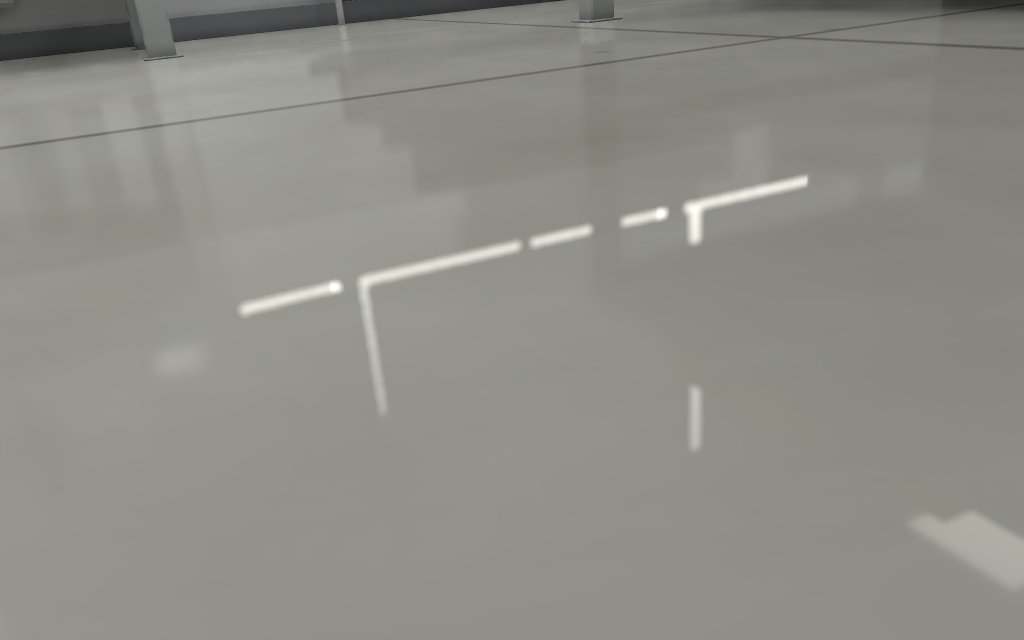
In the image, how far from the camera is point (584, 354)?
13.95 inches

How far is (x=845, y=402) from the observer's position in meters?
0.300

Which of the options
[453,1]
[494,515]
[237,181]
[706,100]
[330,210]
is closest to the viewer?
[494,515]

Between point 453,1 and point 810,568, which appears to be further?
point 453,1

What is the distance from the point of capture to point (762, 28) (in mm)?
1652

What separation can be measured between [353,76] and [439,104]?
0.452 m

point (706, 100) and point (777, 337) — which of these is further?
point (706, 100)

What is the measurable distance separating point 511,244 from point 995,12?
1486 millimetres

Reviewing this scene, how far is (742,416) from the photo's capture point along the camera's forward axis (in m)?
0.297

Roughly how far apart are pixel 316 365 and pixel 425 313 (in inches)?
2.61

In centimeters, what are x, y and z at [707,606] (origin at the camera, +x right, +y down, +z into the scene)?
(4.9, 7.2, 21.3)

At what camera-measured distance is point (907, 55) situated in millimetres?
1125

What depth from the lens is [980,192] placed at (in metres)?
0.522

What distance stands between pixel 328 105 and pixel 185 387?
33.23 inches

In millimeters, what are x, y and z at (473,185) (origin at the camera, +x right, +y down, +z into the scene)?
(-29, -102, 647)

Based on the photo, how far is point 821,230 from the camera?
47.9 centimetres

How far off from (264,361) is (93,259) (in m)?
0.240

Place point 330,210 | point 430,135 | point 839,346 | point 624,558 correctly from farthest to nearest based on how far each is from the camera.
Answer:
point 430,135 → point 330,210 → point 839,346 → point 624,558

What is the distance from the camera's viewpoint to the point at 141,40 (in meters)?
2.732

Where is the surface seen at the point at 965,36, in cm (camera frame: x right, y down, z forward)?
(67.5, -42.2, 126.6)

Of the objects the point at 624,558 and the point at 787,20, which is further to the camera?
the point at 787,20

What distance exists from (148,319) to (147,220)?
0.732ft

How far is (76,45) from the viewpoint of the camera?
2.862 metres
